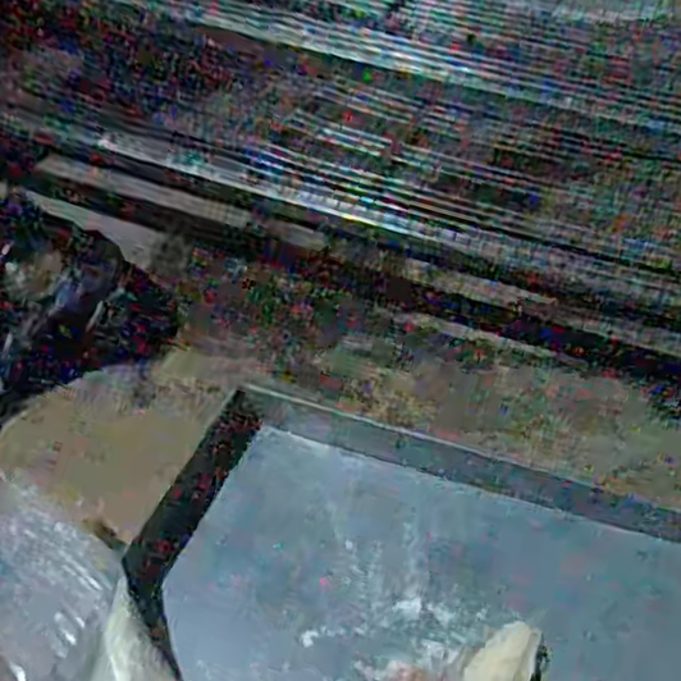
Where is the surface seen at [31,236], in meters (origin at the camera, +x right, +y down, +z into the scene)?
(-0.301, -0.095, 0.853)

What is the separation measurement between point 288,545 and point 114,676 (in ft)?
0.615

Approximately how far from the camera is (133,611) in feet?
2.169

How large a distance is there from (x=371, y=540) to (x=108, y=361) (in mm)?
328

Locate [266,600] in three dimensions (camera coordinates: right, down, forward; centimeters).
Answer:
(-6.4, 23.1, 70.7)

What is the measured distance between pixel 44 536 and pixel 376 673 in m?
0.298

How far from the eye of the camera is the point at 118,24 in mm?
768

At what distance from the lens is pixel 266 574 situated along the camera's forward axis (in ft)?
2.371

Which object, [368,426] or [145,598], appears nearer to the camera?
[145,598]

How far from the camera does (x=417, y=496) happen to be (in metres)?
0.770

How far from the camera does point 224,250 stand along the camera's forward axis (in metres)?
0.866

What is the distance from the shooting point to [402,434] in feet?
2.642

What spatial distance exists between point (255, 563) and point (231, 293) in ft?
0.915

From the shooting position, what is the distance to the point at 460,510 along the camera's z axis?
75.1 cm

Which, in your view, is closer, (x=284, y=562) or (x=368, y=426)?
(x=284, y=562)

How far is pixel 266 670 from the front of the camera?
0.664 meters

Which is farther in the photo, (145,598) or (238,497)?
(238,497)

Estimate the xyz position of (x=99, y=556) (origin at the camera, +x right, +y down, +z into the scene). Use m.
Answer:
(-0.197, 0.181, 0.679)

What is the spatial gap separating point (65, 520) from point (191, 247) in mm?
307

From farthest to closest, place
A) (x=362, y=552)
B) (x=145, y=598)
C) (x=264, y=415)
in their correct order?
(x=264, y=415), (x=362, y=552), (x=145, y=598)

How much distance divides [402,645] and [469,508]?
143 millimetres

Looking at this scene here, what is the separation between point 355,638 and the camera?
684 mm

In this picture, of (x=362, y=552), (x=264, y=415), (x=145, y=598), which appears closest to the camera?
(x=145, y=598)
